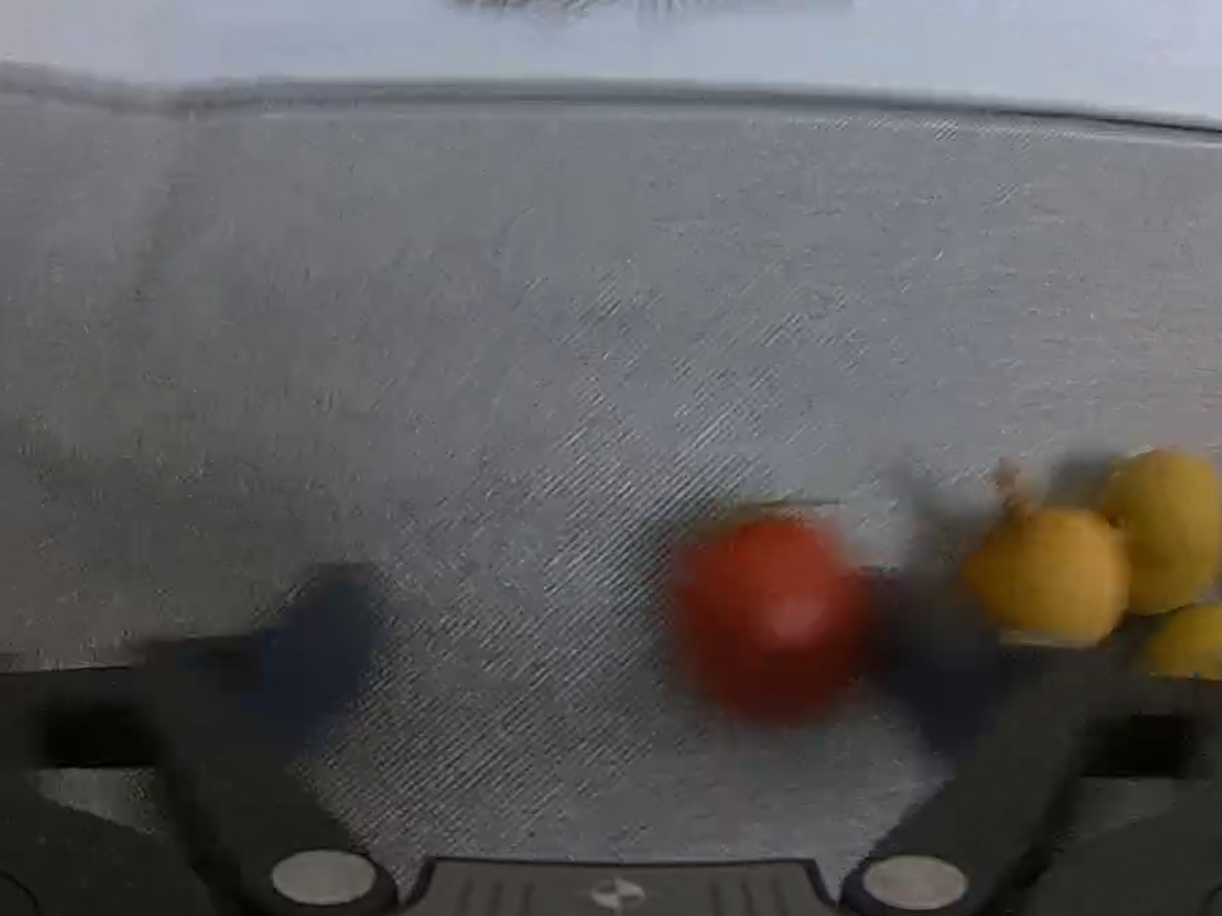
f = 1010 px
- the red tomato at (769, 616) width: 32 mm.
